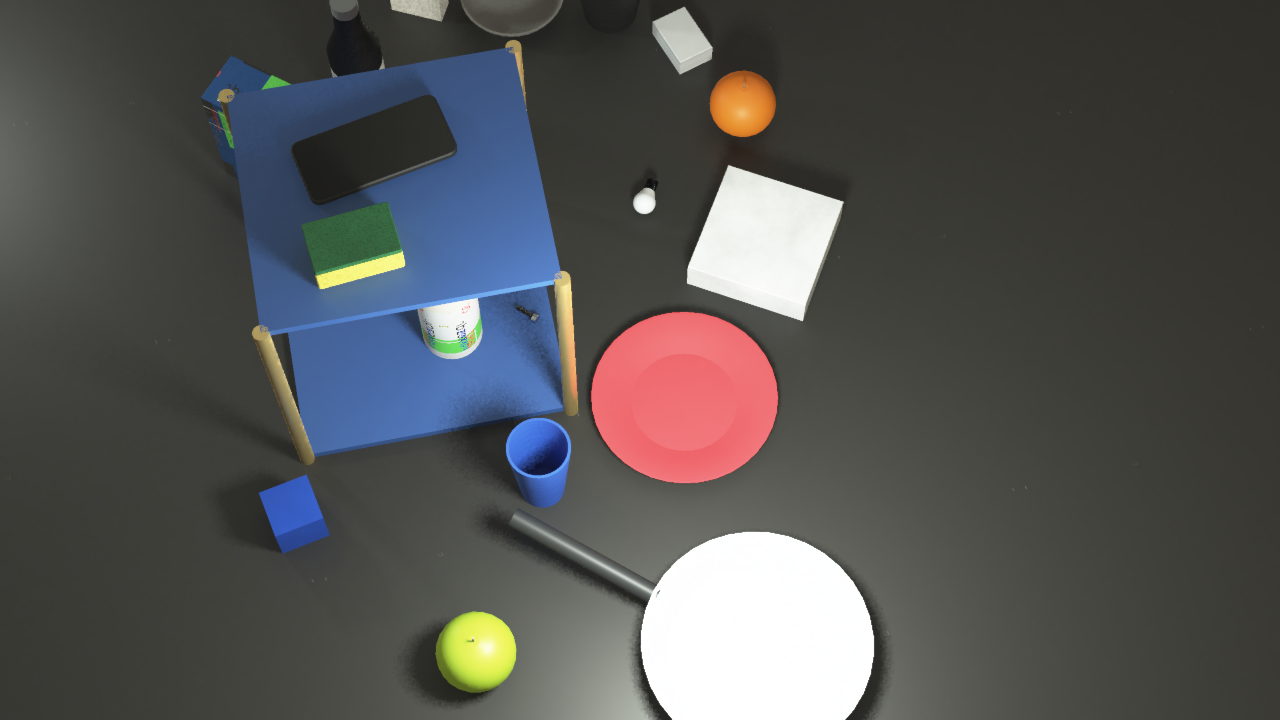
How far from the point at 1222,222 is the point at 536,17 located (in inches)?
33.09

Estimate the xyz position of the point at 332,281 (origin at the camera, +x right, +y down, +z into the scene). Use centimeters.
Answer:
(-29.5, -7.5, 205.2)

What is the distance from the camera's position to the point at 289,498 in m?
2.259

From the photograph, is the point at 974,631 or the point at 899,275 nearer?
the point at 974,631

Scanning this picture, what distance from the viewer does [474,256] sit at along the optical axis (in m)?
2.076

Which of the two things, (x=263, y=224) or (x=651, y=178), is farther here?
(x=651, y=178)

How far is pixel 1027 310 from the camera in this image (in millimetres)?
2412

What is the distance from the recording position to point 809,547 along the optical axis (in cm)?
224.7

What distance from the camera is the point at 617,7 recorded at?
2499 mm

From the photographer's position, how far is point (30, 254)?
2438mm

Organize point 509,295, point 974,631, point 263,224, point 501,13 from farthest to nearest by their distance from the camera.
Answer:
point 501,13 → point 509,295 → point 974,631 → point 263,224

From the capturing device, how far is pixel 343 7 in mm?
2303

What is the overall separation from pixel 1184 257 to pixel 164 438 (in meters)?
1.165

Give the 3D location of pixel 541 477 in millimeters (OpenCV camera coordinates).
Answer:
(-102, 121, 2205)

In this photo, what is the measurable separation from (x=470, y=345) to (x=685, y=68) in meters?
0.443

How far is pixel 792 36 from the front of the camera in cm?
256.2

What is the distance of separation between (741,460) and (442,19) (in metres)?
0.674
